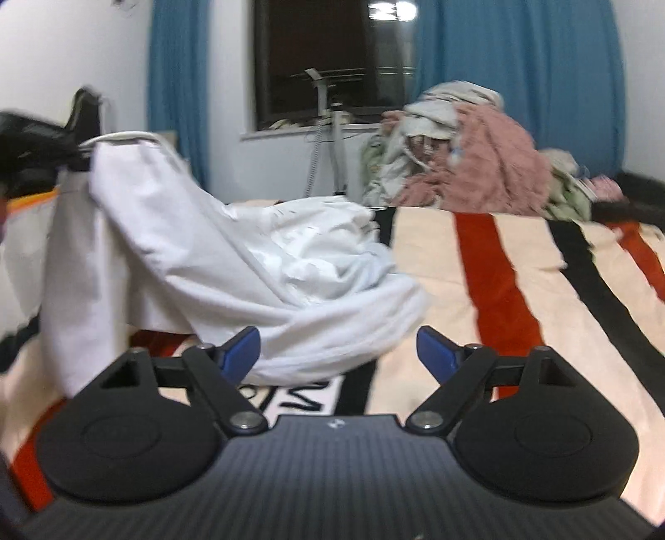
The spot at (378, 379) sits 9.2 in from the camera.
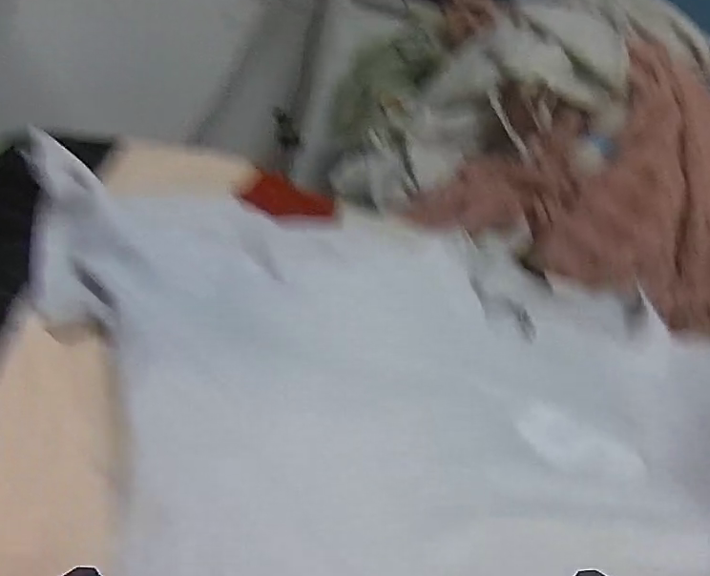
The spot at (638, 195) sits 42.8 in from the camera.
